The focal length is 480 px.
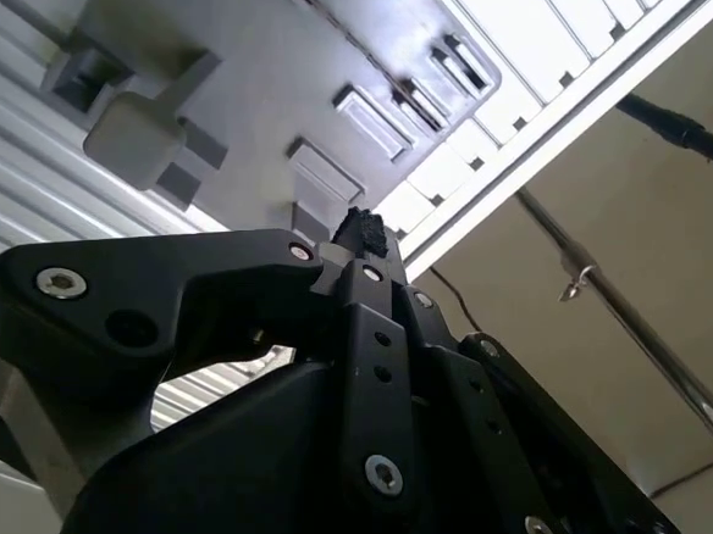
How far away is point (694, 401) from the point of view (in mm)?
402

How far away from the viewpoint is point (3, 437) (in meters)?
0.076

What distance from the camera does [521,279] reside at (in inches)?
56.03

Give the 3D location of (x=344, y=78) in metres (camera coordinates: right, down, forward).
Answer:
(-0.007, -0.120, 0.306)

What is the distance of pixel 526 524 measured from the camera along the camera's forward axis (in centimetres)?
6.6

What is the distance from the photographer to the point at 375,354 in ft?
0.287

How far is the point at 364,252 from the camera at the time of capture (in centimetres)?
13.5

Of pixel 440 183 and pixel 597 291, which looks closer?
pixel 440 183

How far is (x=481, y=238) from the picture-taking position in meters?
1.326

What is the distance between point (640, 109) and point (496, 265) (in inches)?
29.19

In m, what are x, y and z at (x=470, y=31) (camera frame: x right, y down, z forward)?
(0.072, -0.149, 0.302)

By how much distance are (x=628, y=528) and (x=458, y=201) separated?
0.312m

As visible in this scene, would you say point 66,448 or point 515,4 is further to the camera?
point 515,4

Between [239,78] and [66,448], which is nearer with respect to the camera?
[66,448]

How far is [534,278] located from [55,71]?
136.5cm

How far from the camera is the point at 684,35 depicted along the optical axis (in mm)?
313

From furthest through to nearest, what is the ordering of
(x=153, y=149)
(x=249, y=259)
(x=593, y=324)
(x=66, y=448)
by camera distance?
(x=593, y=324) → (x=153, y=149) → (x=249, y=259) → (x=66, y=448)

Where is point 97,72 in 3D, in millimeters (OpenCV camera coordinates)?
(-155, -116, 283)

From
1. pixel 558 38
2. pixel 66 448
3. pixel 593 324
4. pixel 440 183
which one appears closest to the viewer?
pixel 66 448

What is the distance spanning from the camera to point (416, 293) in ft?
0.405

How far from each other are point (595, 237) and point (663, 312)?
441 millimetres

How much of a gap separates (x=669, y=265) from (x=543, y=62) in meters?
1.399

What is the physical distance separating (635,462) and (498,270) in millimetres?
1294
